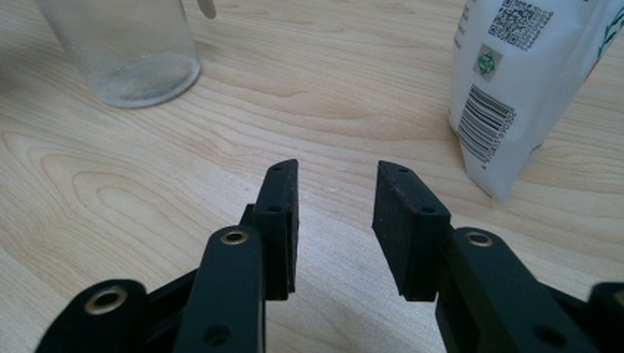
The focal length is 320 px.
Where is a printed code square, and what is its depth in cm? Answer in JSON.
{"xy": [521, 19], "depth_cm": 12.4}
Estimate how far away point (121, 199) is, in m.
0.168
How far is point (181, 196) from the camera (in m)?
0.169
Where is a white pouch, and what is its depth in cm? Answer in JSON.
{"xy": [532, 43], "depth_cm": 12.2}
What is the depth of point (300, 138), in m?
0.195
